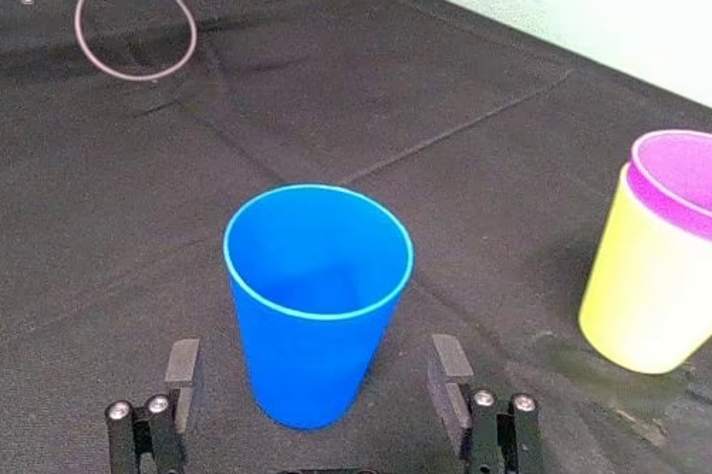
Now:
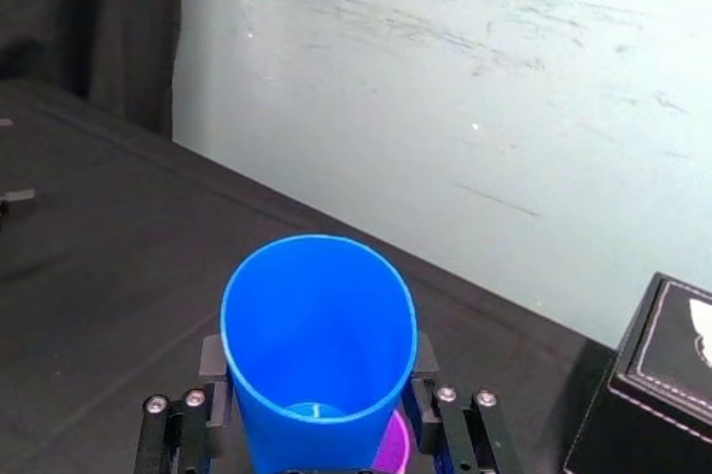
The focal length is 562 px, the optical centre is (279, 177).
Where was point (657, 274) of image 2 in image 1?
out of view
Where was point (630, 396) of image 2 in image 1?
out of view
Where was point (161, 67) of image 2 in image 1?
out of view
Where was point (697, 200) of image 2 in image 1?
out of view
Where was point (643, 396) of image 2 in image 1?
out of view
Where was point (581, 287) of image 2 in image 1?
out of view
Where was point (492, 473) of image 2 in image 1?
on the gripper
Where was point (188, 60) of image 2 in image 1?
out of view
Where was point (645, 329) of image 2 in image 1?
out of view
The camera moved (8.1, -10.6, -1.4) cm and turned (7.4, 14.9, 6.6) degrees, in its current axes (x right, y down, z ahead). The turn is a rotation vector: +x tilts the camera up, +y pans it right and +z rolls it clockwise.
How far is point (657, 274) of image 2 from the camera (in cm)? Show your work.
In image 1: out of view, so can't triangulate
Depth by eye ≈ 38.3 cm
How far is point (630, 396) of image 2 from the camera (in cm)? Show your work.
In image 1: out of view, so can't triangulate
Depth by eye ≈ 29.7 cm
